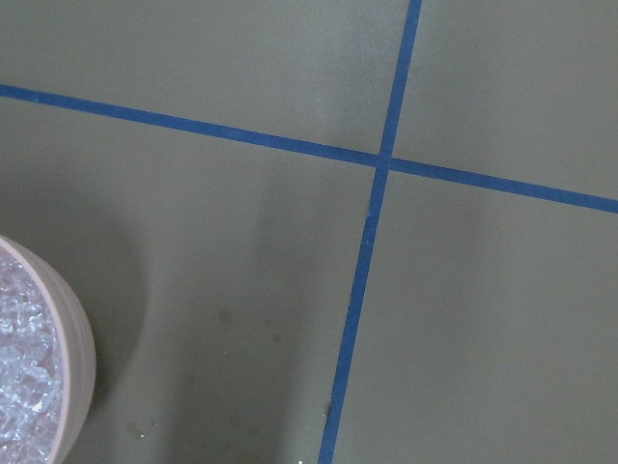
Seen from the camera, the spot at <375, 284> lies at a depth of 34.0 centimetres.
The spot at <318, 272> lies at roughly 34.3 centimetres from the camera.
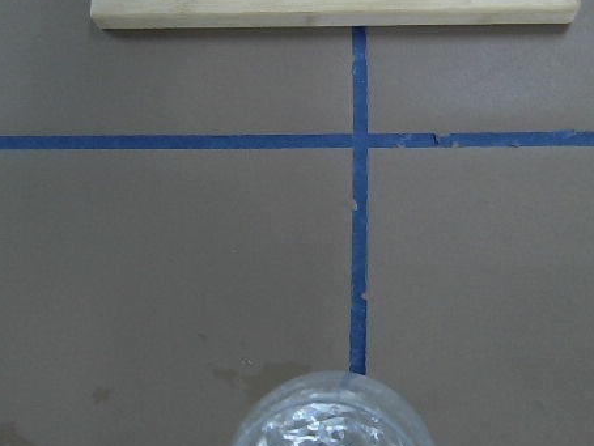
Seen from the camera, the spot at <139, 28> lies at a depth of 43.7 centimetres.
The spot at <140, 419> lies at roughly 37.3 centimetres from the camera.
